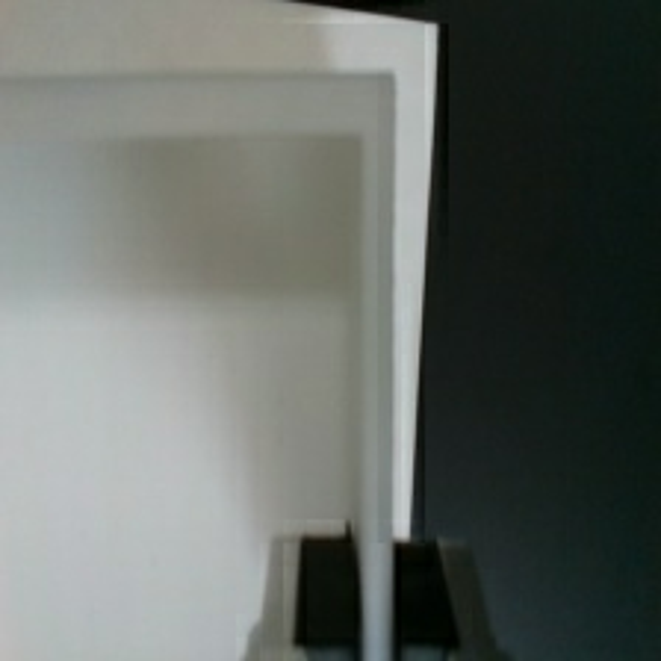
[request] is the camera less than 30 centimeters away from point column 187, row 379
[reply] yes
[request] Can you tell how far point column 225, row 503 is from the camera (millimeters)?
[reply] 137 millimeters
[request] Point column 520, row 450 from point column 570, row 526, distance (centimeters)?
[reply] 2.9 centimeters
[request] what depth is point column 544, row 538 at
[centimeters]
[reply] 18.9 centimeters
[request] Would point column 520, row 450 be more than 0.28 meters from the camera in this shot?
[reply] no
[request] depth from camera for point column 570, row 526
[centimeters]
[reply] 18.9 centimeters
